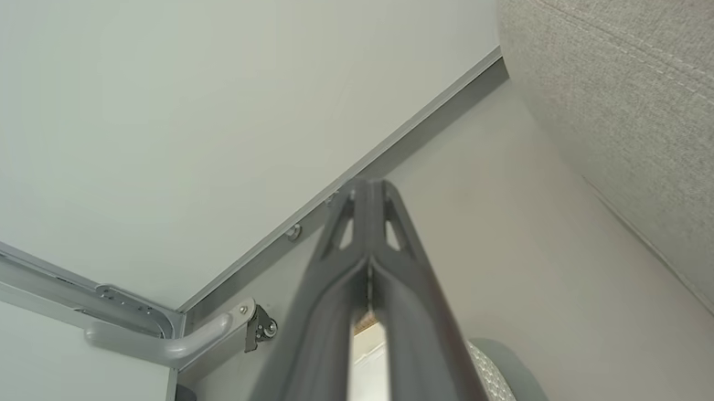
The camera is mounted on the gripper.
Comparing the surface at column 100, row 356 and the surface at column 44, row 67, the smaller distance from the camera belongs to the surface at column 44, row 67.
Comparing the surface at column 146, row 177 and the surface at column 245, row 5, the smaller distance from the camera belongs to the surface at column 245, row 5.
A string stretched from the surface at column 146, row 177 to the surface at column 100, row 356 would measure 29.9 centimeters.
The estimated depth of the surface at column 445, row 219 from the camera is 67.9 centimeters.
